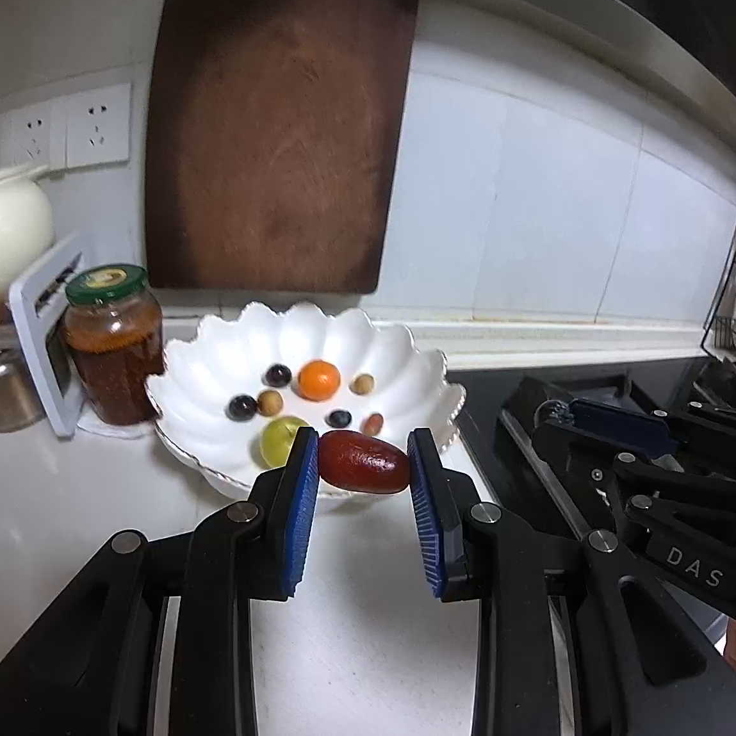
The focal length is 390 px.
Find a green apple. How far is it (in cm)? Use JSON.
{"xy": [280, 433], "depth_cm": 29.7}
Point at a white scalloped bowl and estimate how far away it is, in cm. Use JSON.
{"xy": [227, 358], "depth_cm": 40.6}
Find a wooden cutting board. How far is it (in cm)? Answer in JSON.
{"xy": [280, 75], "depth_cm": 31.8}
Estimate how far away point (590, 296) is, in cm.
56.6
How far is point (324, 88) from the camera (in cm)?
33.2
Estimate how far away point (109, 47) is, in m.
0.272
